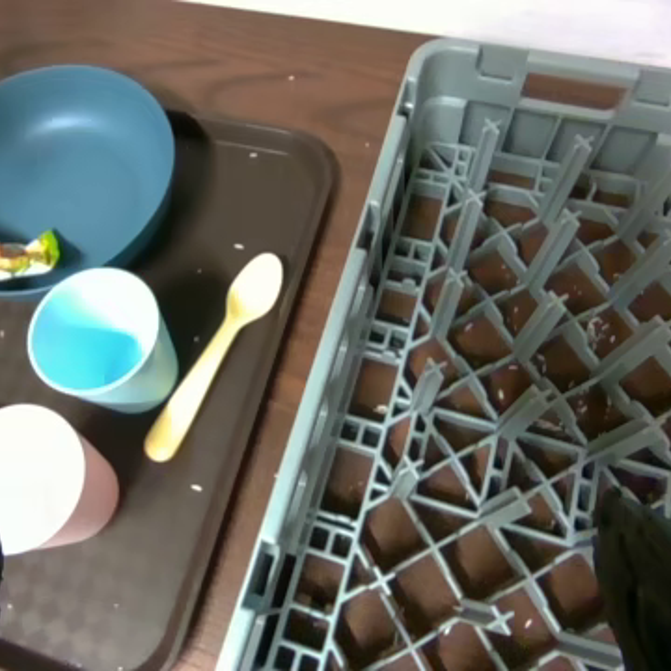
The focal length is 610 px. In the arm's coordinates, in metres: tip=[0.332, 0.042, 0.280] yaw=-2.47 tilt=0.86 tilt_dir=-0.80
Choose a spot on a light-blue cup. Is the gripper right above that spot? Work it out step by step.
Light-blue cup: at (97, 342)
Spot straight below the gripper: (337, 593)
Gap right in the image ≈ -0.146 m
Gap up in the image ≈ 0.144 m
Image right, in the arm's axes = (cos(yaw), sin(yaw)) = (cos(-2.47), sin(-2.47)) = (-0.783, -0.622)
Image up, in the arm's axes = (-sin(yaw), cos(yaw)) = (0.622, -0.783)
Move = gap right × image right + gap up × image up = -0.146 × (-0.783, -0.622) + 0.144 × (0.622, -0.783) = (0.204, -0.022) m
Goal = tip + move = (0.332, 0.042) + (0.204, -0.022) = (0.536, 0.020) m
Distance to move = √(0.204² + (-0.022)²) = 0.205 m
Lined up (within 0.02 m)? 0.205 ≥ 0.02, so no
